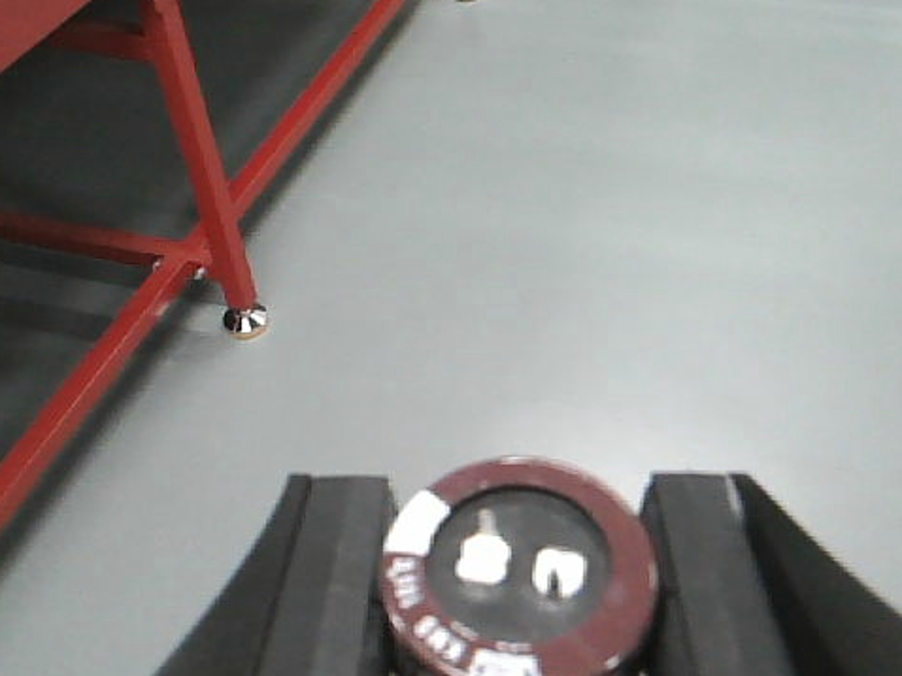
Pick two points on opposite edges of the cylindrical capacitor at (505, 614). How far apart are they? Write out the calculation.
True size ~ 3.0 cm
Edges: (389, 614), (653, 614)
Size in the image = 653 - 389 = 264 px
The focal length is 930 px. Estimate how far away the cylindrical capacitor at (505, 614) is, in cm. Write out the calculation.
Depth = focal length * true size / size in the image = 930 * 3.0 / 264 = 10.6 cm
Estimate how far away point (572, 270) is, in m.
1.747
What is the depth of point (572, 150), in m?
2.014
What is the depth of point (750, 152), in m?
2.020
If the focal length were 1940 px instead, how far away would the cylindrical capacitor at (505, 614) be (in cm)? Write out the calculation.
Depth = focal length * true size / size in the image = 1940 * 3.0 / 264 = 22.0 cm
